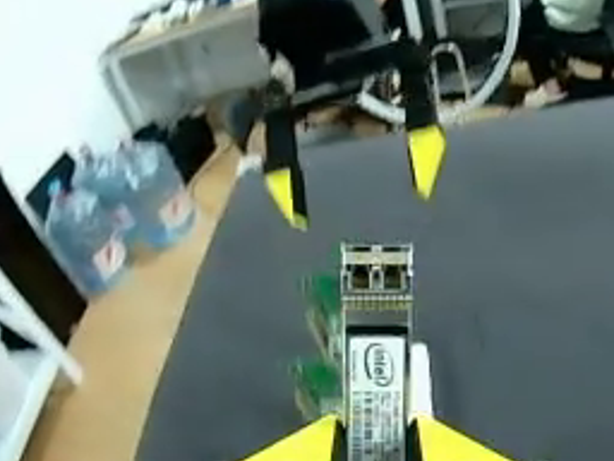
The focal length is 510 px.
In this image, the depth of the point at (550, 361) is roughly 40 centimeters.
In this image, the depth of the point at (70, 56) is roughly 246 centimeters.
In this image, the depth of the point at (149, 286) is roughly 202 centimeters.
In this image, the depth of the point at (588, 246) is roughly 48 centimeters.
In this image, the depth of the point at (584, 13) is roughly 160 centimeters.
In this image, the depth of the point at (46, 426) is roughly 157 centimeters.
